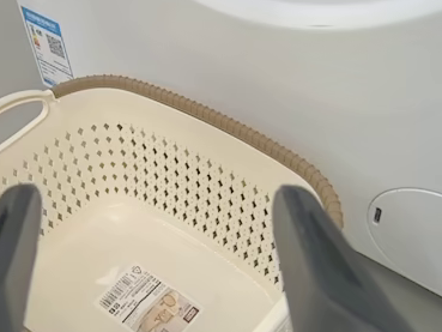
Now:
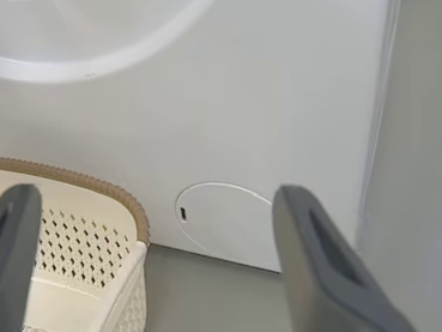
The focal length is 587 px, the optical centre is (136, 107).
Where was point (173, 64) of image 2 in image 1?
[440, 37]
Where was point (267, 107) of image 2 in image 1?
out of view
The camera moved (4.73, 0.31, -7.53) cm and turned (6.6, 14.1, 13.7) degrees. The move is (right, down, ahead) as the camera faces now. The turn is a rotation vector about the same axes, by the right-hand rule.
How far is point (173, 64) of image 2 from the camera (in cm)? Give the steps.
In image 1: (440, 37)
Lens distortion: small
Without the rotation = (440, 37) rotated by (-6.6, -14.1, -13.7) degrees = (259, 61)
Shift in x = 259 − 173 = 86 px
Pixels from centre = 259 − 136 = 123 px
Depth = (focal length × move right − pixels from centre × move ahead) / shift = (587 × 4.73 − 123 × (-7.53)) / 86 = (2776.51 − (-926.19)) / 86 = 3702.7 / 86 = 43.1 cm
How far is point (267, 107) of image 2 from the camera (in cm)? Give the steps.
In image 1: out of view, so can't triangulate
Depth by eye ≈ 41.9 cm
